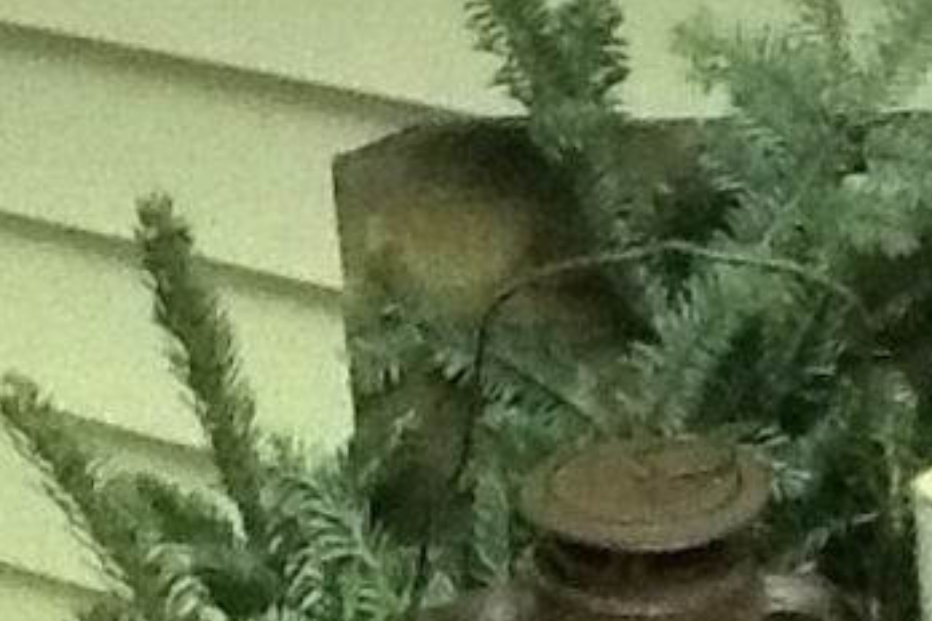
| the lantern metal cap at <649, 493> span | 0.09 meters. |
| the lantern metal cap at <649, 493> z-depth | 1.67 meters. |
